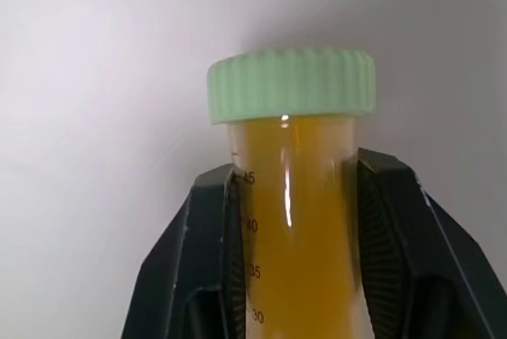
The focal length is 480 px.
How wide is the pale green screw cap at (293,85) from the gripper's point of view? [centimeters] 1.2 centimeters
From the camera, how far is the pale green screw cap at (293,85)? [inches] 3.2 inches
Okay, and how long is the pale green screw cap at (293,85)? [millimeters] 33 millimeters
